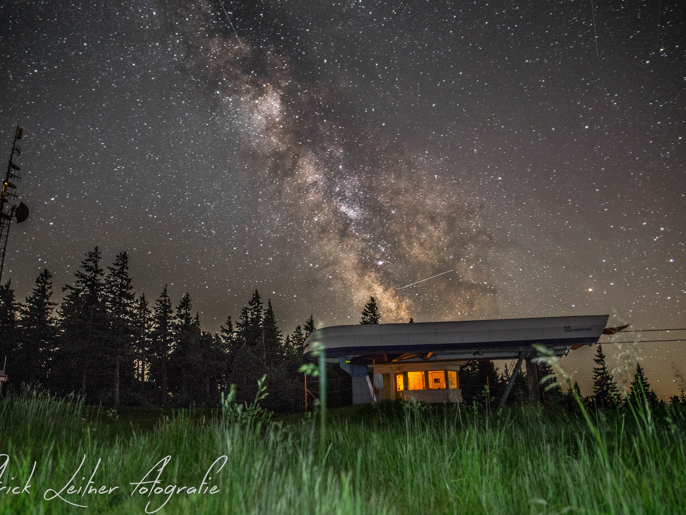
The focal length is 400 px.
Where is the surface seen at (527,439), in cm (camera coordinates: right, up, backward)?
(240, -237, -525)

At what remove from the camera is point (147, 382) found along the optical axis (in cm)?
5464

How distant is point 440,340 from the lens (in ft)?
58.5

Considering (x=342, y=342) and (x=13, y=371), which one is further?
(x=13, y=371)

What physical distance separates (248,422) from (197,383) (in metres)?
56.2

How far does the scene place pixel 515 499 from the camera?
2695 mm

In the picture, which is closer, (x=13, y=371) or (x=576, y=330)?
(x=576, y=330)

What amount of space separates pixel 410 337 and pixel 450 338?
1.76 metres

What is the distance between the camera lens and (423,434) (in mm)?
5087

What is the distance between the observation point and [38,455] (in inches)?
178

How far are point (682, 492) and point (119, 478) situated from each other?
13.9 feet

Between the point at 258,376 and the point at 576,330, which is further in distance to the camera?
the point at 258,376

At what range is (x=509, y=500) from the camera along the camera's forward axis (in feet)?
8.96

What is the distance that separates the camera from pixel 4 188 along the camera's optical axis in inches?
900

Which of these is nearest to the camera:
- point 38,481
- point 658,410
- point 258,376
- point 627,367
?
point 627,367

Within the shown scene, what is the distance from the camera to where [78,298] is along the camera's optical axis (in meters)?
43.8

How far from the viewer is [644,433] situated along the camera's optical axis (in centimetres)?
546

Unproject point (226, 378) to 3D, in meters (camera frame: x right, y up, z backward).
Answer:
(-15.13, -15.79, -52.25)

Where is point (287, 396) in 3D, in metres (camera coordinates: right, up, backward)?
(-5.71, -14.59, -42.04)

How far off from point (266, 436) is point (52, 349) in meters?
53.4

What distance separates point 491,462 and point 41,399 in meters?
8.19

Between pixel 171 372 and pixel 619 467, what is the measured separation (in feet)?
199

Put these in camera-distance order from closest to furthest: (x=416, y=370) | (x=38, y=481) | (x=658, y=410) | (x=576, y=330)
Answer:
(x=38, y=481) → (x=658, y=410) → (x=576, y=330) → (x=416, y=370)
